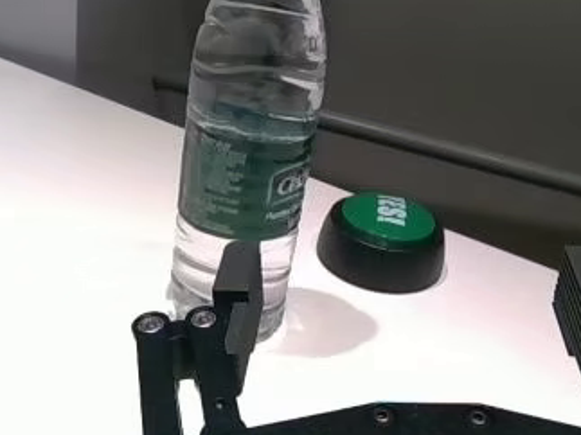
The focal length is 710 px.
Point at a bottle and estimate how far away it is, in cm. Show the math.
Pixel: (261, 53)
Edges: (188, 103), (316, 121)
Apparent span = √((316 − 188)² + (121 − 103)²) = 129 px
Physical span ≈ 5.7 cm
Depth = focal length × physical span ÷ apparent span = 710 × 5.7 ÷ 129 = 31.4 cm
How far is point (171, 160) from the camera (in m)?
0.551
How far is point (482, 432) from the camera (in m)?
0.109
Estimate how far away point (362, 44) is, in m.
0.968
